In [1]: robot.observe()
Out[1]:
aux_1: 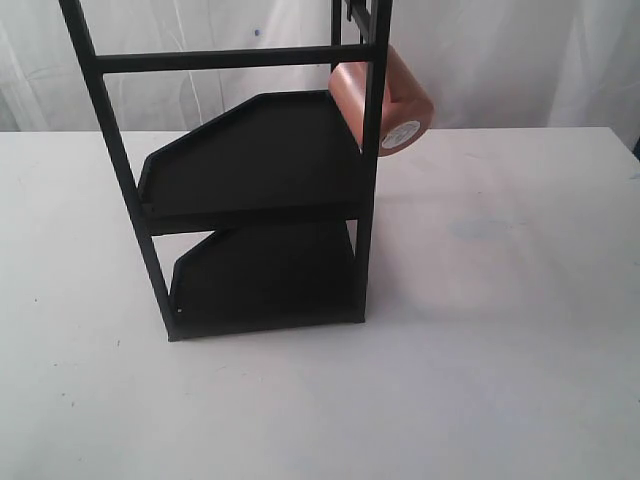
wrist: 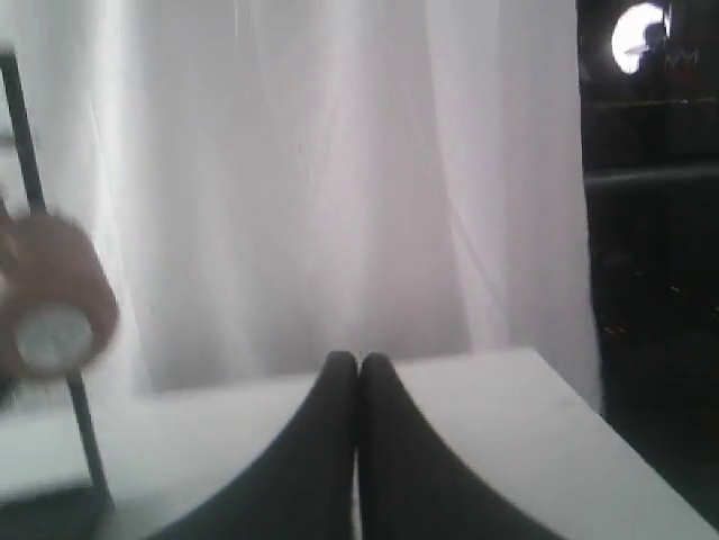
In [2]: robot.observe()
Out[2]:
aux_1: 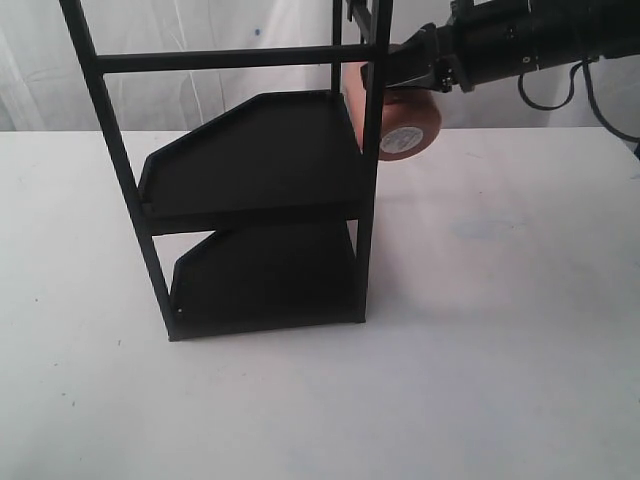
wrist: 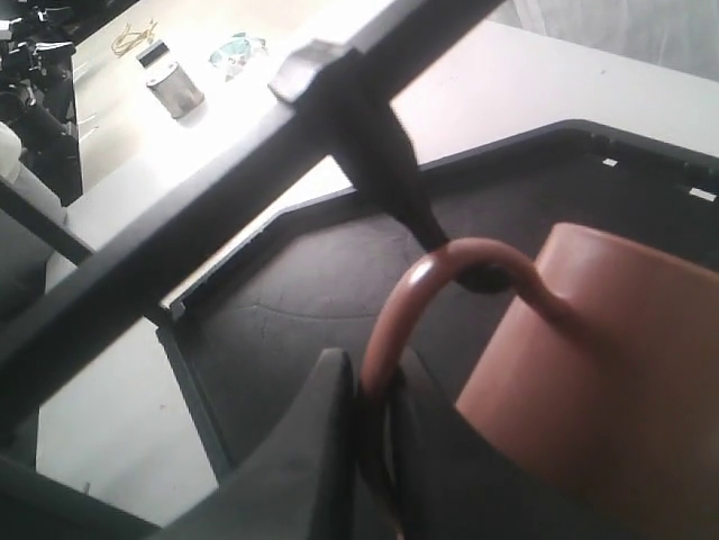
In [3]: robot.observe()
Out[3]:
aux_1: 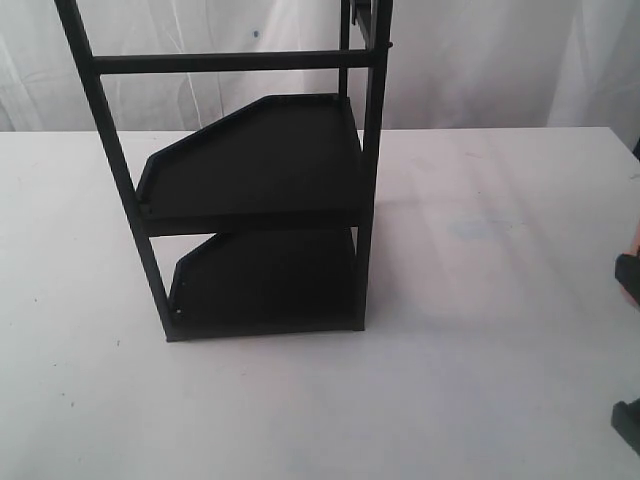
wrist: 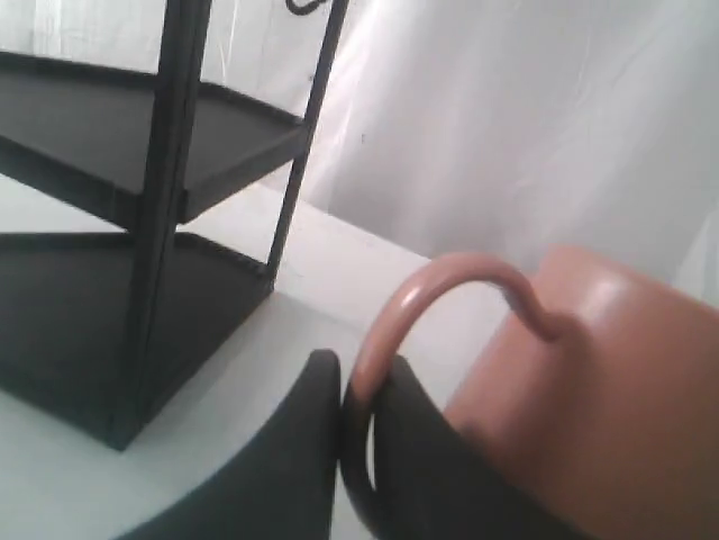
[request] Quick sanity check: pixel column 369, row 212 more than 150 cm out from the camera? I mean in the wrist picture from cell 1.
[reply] Nope
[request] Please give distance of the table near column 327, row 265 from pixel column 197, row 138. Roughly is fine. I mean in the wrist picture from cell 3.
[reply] 29 cm or so.
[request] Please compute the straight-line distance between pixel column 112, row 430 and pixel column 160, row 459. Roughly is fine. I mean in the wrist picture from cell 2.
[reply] I'd say 9 cm.
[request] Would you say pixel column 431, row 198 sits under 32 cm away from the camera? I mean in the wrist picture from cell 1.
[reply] Nope
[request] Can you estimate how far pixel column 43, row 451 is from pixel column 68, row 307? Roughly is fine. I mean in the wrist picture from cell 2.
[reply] My estimate is 59 cm.
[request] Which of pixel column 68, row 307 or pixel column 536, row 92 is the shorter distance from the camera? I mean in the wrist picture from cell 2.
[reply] It's pixel column 68, row 307.
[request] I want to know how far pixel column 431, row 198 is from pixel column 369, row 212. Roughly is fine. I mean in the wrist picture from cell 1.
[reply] About 8 cm.
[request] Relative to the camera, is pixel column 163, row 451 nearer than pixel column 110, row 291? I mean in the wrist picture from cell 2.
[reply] Nope
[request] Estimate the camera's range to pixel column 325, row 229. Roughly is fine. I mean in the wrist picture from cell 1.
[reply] Approximately 70 cm.
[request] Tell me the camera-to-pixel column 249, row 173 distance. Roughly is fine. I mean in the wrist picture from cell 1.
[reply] Estimated at 68 cm.
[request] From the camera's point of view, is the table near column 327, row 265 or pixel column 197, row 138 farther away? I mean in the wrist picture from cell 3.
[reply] Probably the table near column 327, row 265.
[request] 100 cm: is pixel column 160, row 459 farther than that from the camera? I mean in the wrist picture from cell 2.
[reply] Nope
